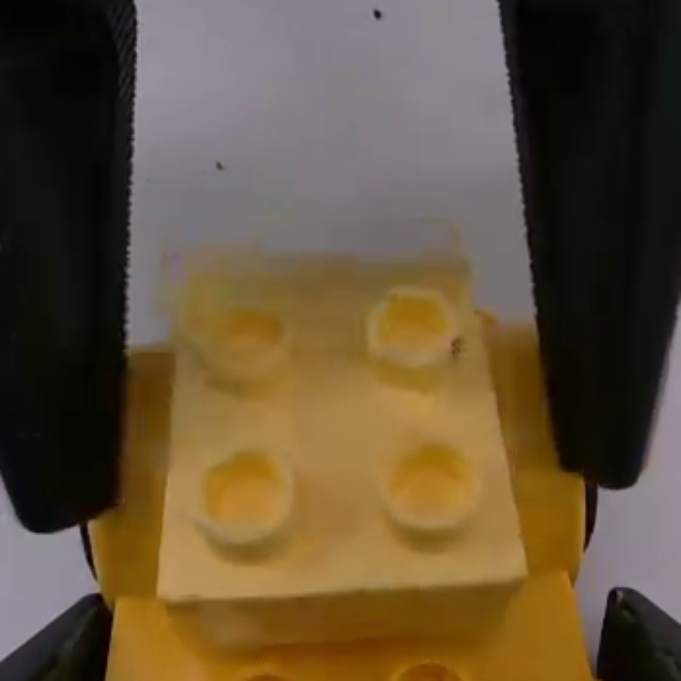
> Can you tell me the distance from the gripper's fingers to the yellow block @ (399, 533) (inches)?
around 1.2 in
